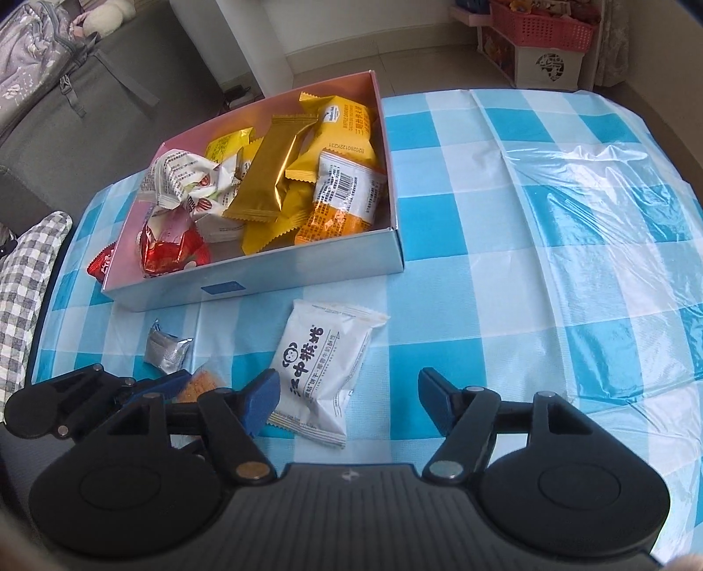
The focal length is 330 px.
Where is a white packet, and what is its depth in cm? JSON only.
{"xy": [318, 357], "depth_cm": 18.3}
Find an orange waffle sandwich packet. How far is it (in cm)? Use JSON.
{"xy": [347, 189], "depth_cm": 20.2}
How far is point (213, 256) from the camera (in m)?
0.25
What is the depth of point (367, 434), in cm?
17.3
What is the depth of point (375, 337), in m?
0.20
